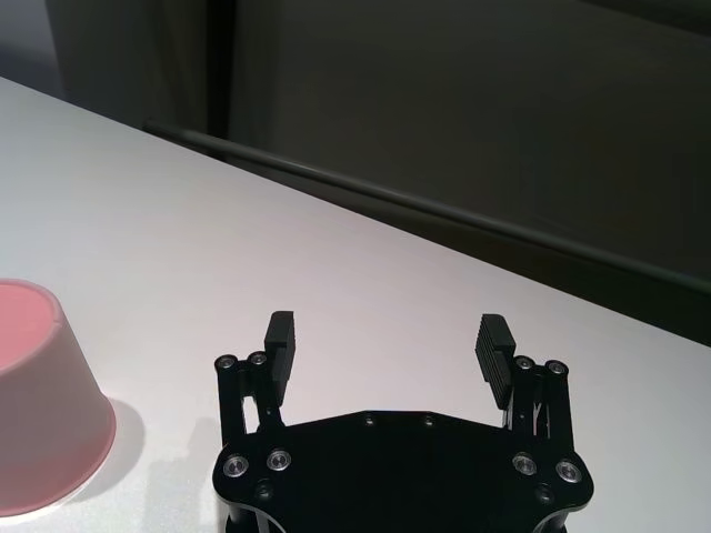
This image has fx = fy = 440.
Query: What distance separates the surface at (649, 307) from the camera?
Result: around 939 millimeters
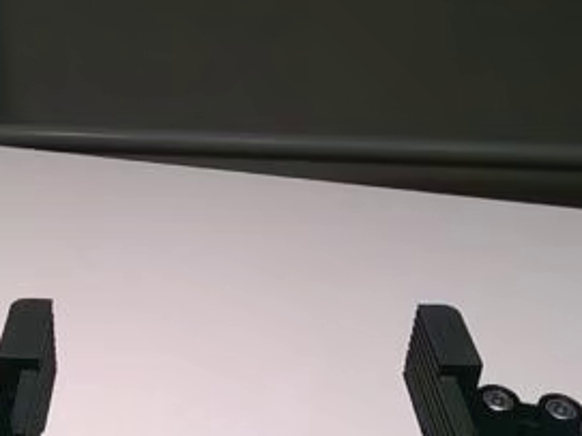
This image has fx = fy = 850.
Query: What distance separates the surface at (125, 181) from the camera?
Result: around 456 millimeters
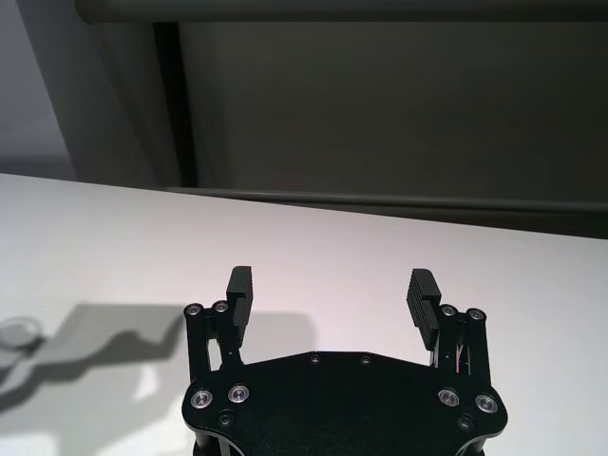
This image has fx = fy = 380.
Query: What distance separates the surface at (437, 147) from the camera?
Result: around 887 millimeters
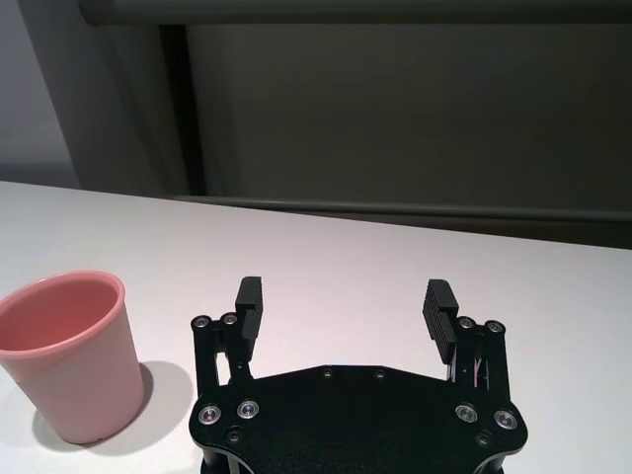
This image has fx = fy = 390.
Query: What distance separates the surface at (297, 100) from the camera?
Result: around 862 millimeters
